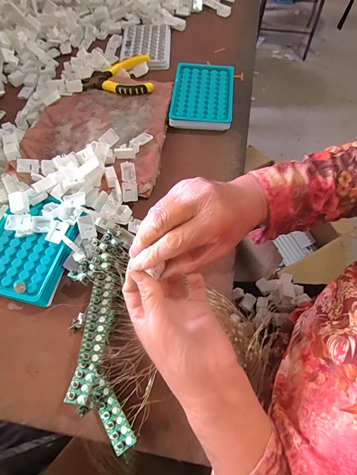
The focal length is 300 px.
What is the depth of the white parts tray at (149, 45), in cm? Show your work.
Edge pixels: (121, 47), (170, 47)
True size: about 9.4 cm
Size in pixels = 170 - 121 = 49 px
Distance = focal length * true size / size in pixels = 300 * 9.4 / 49 = 57.6 cm
